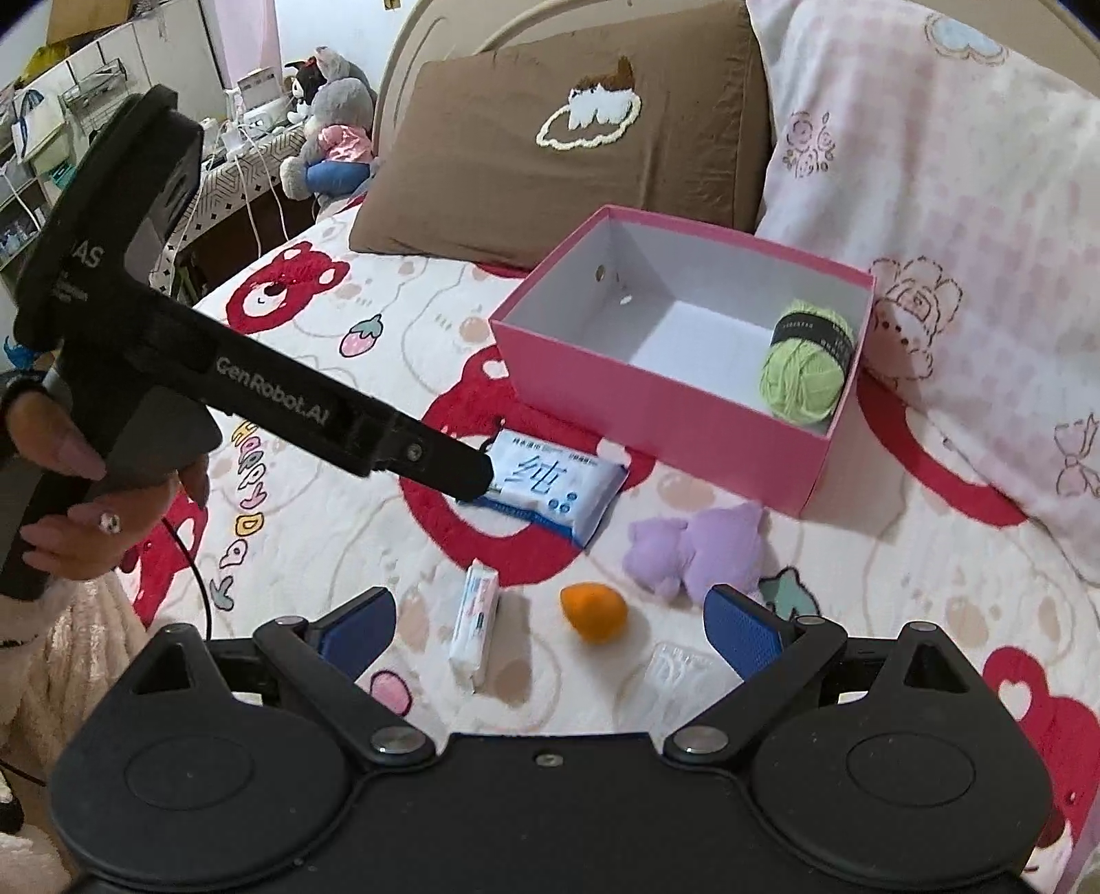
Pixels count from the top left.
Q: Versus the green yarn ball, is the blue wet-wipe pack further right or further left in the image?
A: left
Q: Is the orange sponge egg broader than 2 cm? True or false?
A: true
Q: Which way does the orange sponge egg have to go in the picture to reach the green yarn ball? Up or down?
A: up
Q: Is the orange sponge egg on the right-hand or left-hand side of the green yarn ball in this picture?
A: left
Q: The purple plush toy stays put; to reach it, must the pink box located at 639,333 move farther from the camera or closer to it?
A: closer
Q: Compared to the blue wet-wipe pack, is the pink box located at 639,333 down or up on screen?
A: up
